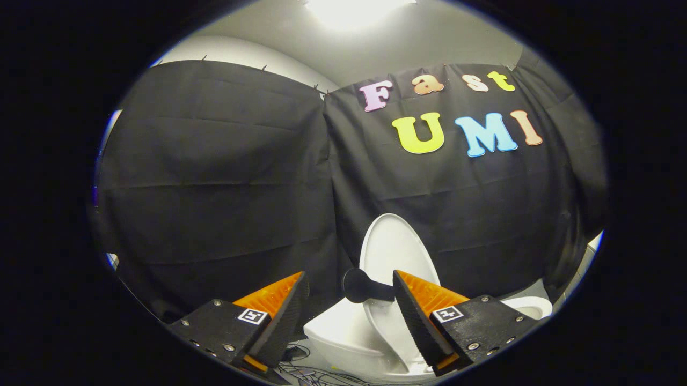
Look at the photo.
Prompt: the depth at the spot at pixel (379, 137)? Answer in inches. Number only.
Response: 39.9

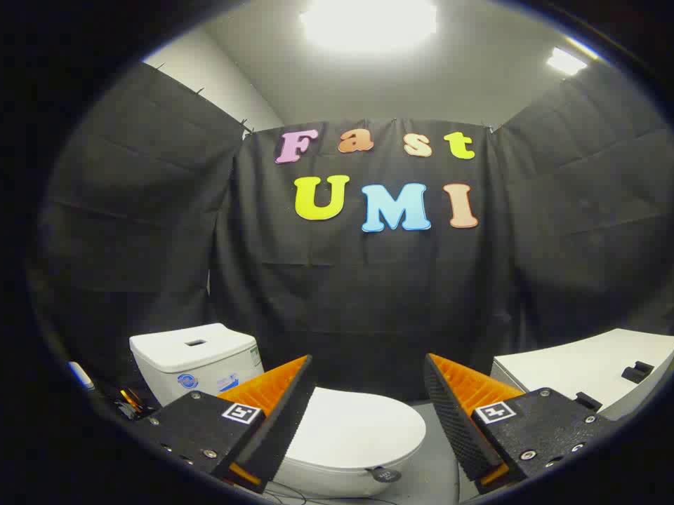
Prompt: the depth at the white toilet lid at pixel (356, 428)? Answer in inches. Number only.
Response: 13.9

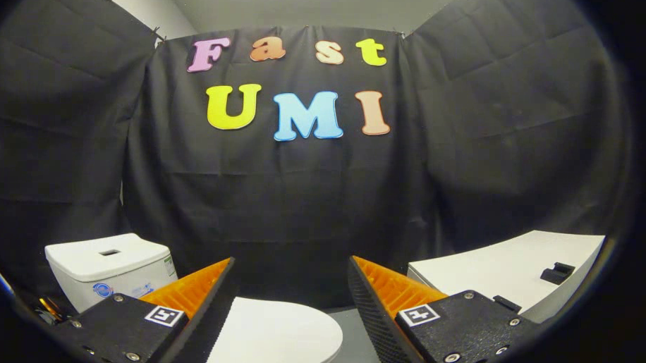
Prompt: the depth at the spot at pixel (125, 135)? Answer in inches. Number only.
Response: 35.7

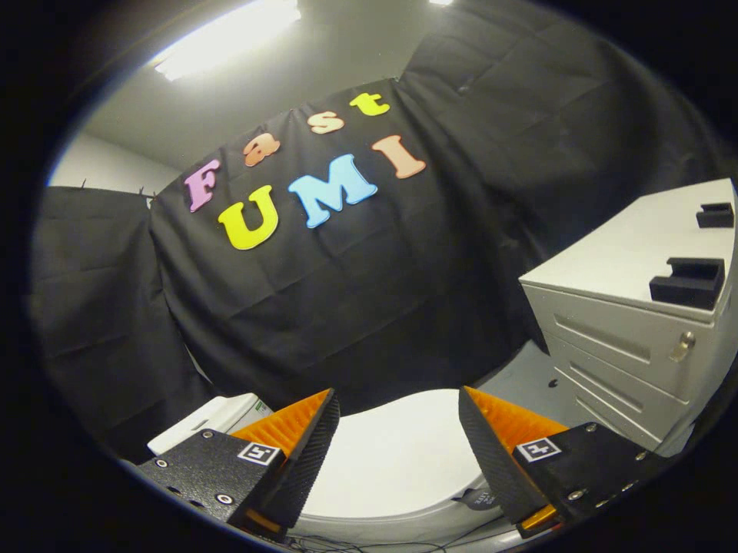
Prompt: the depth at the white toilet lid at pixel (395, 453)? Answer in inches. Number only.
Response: 12.7

